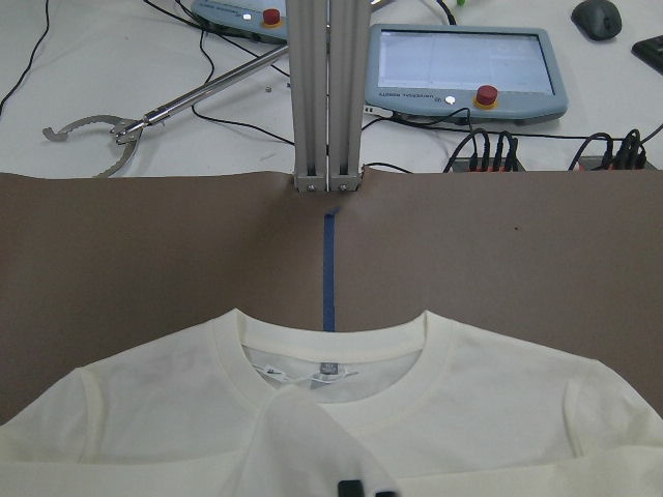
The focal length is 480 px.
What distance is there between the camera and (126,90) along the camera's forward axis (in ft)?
2.538

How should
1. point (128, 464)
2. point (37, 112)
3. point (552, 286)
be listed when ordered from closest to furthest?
point (128, 464) < point (552, 286) < point (37, 112)

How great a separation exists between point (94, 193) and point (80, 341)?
6.79 inches

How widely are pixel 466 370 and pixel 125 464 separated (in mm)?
269

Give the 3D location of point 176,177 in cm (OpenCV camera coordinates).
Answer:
(-16.7, -7.9, 51.9)

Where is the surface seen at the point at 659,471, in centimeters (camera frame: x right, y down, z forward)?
(21.9, 14.8, 32.0)

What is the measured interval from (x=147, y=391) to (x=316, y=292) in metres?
0.161

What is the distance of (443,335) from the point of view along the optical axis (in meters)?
0.406

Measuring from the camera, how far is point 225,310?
1.398ft

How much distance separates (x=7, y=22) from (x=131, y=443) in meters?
0.907

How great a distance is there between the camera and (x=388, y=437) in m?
0.361

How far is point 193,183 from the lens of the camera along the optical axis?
514 millimetres

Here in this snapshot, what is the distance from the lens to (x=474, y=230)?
47.4 centimetres

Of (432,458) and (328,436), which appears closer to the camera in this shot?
(328,436)

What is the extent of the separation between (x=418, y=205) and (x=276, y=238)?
149 millimetres

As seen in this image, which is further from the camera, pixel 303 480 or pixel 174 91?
pixel 174 91

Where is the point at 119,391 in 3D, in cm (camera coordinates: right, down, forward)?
(-16.9, 11.2, 38.3)

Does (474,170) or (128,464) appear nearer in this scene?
(128,464)

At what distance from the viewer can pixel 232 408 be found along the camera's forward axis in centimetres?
37.4

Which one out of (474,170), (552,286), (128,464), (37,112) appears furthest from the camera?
(37,112)

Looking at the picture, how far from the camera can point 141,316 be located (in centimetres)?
42.3

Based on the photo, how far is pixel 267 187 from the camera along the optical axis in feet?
1.668

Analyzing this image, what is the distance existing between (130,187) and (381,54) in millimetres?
467
